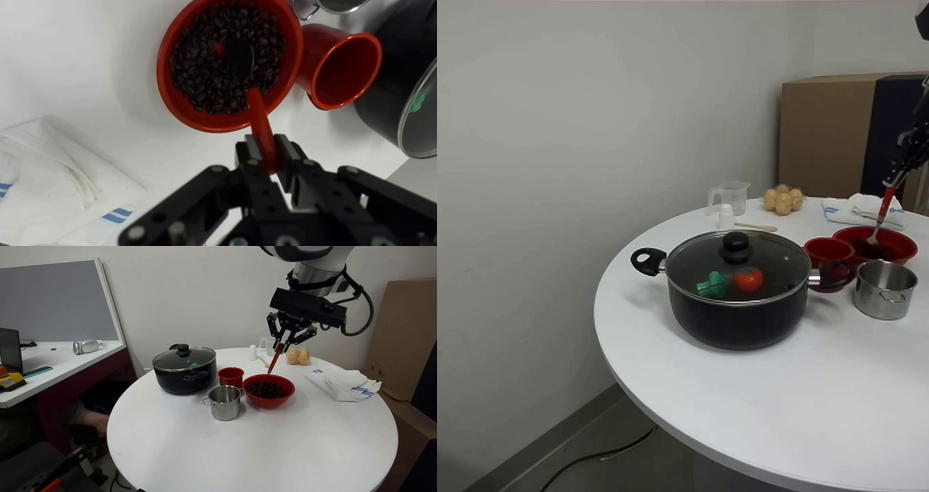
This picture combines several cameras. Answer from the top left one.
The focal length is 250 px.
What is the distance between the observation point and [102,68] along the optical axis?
27.3 centimetres

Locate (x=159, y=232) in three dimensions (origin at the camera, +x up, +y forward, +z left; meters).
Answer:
(-0.037, 0.085, 0.020)

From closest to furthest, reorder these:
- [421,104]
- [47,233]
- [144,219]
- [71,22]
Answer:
[144,219]
[71,22]
[47,233]
[421,104]

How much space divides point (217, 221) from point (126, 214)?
0.324 metres

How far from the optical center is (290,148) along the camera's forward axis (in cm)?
14.4

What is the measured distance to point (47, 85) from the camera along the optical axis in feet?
0.870

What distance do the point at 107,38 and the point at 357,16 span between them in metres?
0.319

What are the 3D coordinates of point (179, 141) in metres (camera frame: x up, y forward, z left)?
(-0.027, 0.359, 0.055)

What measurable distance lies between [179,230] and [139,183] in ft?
1.035

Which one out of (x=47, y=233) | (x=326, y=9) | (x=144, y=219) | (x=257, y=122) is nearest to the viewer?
(x=144, y=219)

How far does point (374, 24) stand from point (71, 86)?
402 millimetres

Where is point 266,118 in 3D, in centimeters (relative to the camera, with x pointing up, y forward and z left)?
(0.3, 17.5, -3.4)

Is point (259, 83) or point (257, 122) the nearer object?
point (257, 122)

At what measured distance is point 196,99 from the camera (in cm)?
30.0

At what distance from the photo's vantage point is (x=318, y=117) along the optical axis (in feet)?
1.390

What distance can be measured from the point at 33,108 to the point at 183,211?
0.868 feet

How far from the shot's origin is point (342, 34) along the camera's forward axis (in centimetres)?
26.7

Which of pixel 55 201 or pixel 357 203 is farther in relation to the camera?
pixel 55 201

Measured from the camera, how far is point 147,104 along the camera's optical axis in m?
0.313

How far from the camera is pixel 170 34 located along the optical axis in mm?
221

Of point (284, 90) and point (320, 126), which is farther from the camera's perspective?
point (320, 126)

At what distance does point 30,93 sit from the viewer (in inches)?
10.39

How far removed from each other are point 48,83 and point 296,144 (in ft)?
0.851
